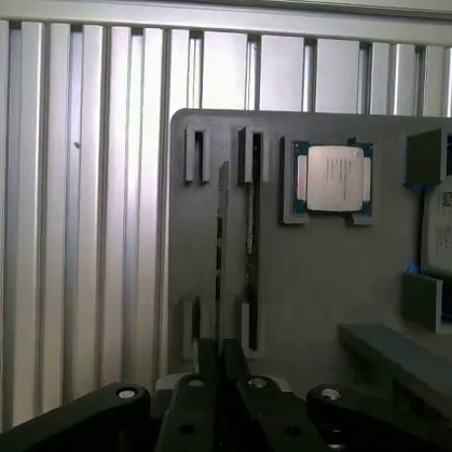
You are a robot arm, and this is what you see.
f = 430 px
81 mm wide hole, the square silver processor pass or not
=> yes
